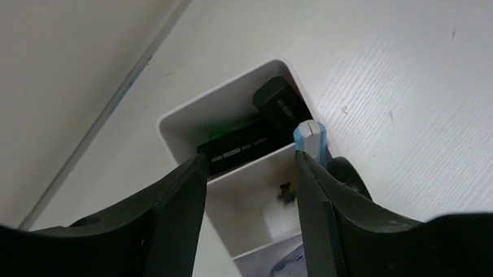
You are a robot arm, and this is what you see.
fingertips—the white divided tray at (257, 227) distance in cm? Roughly is fine. Number only. 16
